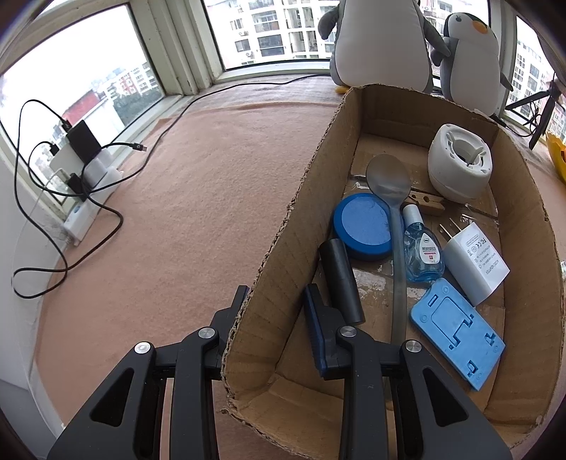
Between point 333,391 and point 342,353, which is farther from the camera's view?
point 333,391

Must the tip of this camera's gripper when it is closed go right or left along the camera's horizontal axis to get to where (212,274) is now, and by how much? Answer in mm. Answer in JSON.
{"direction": "left", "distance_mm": 49}

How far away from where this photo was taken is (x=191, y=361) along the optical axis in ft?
0.200

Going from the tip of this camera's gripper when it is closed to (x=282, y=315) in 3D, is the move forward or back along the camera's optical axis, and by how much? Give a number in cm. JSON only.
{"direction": "back", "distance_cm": 3.0}

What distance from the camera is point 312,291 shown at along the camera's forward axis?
0.358 feet

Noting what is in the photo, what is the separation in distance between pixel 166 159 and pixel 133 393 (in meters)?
0.294

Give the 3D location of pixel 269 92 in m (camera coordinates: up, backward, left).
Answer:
(0.264, -0.340, 0.018)

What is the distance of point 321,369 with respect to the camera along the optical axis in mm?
67

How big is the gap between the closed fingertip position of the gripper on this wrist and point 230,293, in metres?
0.036

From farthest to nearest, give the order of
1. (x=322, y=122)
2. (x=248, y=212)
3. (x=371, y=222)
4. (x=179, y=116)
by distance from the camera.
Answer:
(x=179, y=116) → (x=322, y=122) → (x=248, y=212) → (x=371, y=222)

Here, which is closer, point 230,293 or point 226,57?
point 230,293

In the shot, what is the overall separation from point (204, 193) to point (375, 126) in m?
0.195

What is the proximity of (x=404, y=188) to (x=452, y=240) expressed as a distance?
0.052 metres

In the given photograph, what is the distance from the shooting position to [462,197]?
0.117 metres

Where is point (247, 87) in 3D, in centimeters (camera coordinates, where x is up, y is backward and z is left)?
(31.2, -37.9, 6.5)

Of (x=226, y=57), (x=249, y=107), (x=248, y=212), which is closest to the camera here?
(x=248, y=212)

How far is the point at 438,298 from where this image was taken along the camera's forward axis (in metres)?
0.103

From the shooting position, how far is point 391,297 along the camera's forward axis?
0.387 feet

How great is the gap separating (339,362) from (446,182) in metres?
0.141

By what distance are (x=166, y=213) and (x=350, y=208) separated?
0.173m

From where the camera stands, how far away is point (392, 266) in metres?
0.128

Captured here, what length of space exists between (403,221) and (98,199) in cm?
36.2

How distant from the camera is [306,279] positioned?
0.403ft

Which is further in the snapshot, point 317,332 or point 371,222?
point 371,222

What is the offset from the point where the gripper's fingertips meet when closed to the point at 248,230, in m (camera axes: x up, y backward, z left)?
(0.039, -0.039, 0.023)

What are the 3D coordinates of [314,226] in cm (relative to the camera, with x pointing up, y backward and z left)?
(0.5, -11.8, -2.0)

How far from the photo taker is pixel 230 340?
6.6cm
